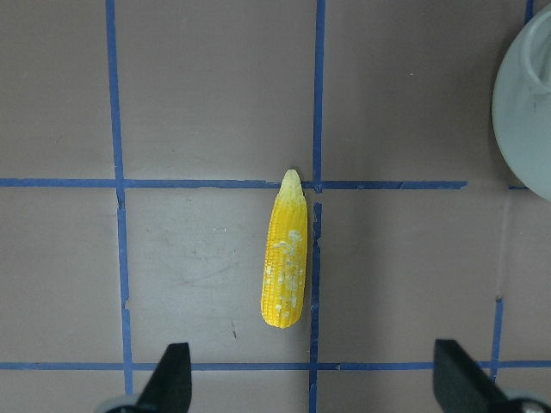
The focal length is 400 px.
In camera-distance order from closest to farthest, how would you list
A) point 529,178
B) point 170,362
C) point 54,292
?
1. point 170,362
2. point 529,178
3. point 54,292

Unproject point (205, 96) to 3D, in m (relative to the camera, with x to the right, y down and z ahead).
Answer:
(-0.085, -0.130, 0.467)

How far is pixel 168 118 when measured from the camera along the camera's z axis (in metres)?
0.470

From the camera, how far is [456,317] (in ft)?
1.694

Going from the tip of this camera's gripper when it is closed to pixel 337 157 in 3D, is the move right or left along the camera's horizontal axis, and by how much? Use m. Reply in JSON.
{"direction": "right", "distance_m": 0.060}

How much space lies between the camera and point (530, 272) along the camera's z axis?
1.671ft

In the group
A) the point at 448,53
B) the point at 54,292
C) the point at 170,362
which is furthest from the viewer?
the point at 54,292

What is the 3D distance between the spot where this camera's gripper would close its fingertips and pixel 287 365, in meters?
0.390

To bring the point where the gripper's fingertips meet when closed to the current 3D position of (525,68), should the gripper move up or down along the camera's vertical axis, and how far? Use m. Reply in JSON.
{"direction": "up", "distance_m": 0.182}

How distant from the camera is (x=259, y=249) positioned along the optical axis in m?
0.497

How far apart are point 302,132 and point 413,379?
355 millimetres

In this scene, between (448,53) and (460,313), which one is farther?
(460,313)

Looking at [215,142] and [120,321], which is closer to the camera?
[215,142]

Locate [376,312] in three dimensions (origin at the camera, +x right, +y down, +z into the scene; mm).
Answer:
(127, 135, 513)

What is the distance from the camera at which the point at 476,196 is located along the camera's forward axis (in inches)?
19.39

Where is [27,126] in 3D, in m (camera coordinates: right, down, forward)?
(-0.293, -0.095, 0.467)

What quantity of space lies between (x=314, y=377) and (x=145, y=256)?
268 millimetres

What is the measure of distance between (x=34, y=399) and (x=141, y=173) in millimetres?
335

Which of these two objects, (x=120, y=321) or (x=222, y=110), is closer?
(x=222, y=110)

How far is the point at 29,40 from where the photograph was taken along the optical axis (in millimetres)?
452

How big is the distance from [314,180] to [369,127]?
0.296 ft

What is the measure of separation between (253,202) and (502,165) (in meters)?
0.307

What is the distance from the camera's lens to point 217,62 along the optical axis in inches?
18.18

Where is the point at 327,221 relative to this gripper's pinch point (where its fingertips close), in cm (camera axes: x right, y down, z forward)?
(4.9, -4.1, 33.4)

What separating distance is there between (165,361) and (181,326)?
15.83 inches

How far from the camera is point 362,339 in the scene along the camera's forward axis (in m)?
0.518

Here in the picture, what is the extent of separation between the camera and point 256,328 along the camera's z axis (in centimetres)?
51.3
